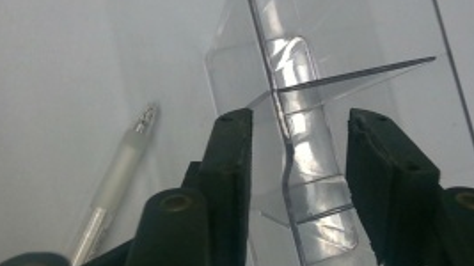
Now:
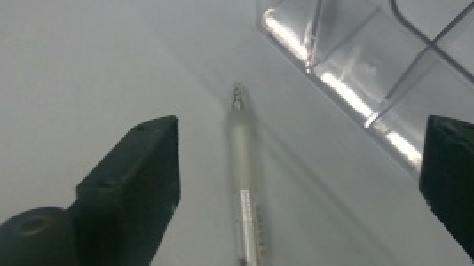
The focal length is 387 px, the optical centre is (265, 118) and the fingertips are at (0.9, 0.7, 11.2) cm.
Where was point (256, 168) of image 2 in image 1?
[123, 193]
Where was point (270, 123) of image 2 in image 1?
[162, 155]
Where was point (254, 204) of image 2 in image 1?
[103, 226]
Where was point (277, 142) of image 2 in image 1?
[159, 176]
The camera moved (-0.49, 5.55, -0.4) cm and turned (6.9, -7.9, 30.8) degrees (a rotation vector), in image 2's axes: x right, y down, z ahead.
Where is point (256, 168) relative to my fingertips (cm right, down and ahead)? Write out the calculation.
In image 1: (123, 193)
Lens distortion: small
Corrected for the turn = (123, 193) rotated by (-6.9, 7.9, -30.8) degrees = (244, 287)
Parallax in y = 287 - 168 = 119 px
Pixels from centre = 287 - 118 = 169 px
Depth = (focal length * move down - pixels from centre * move ahead) / parallax = (387 * 5.55 - 169 * (-0.4)) / 119 = (2147.85 - (-67.6)) / 119 = 2215.45 / 119 = 18.6 cm
Right of the camera = (x - centre x) * depth / focal length = (256 - 265) * 18.6 / 387 = -0.4 cm
Down from the camera = (y - centre y) * depth / focal length = (168 - 118) * 18.6 / 387 = 2.4 cm
From the fingertips = (right, down, depth) - fingertips = (-0.4, 2.4, 18.6) - (0.9, 0.7, 11.2) = (-1.3, 1.7, 7.4) cm
Between the fingers? no
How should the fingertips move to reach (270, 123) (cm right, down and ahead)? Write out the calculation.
In image 1: (162, 155)
Lens distortion: small
Corrected for the turn = (162, 155) rotated by (-6.9, 7.9, -30.8) degrees = (259, 233)
Parallax in y = 233 - 123 = 110 px
Pixels from centre = 233 - 118 = 115 px
Depth = (focal length * move down - pixels from centre * move ahead) / parallax = (387 * 5.55 - 115 * (-0.4)) / 110 = (2147.85 - (-46)) / 110 = 2193.85 / 110 = 19.9 cm
Right of the camera = (x - centre x) * depth / focal length = (270 - 265) * 19.9 / 387 = 0.3 cm
Down from the camera = (y - centre y) * depth / focal length = (123 - 118) * 19.9 / 387 = 0.3 cm
From the fingertips = (right, down, depth) - fingertips = (0.3, 0.3, 19.9) - (0.9, 0.7, 11.2) = (-0.6, -0.4, 8.7) cm
Between the fingers? no
